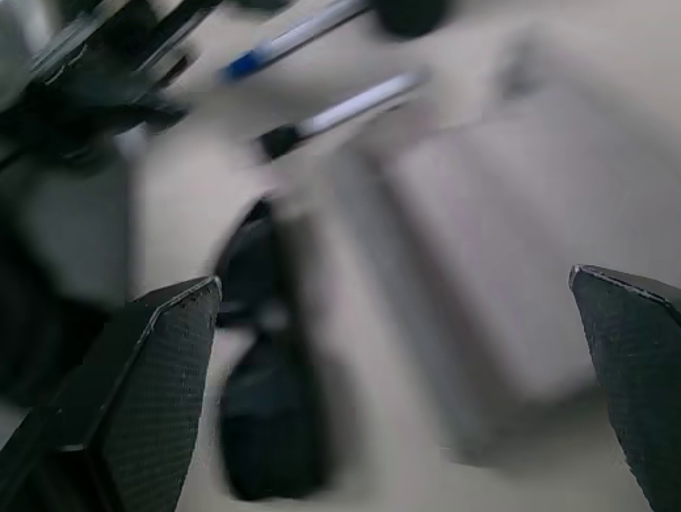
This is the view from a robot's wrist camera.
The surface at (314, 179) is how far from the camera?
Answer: 28.4 cm
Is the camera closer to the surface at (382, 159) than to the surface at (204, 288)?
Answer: no
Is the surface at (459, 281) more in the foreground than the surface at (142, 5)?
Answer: yes
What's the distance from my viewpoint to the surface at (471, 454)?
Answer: 17.3 cm
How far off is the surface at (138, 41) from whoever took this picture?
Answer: 26.8 cm
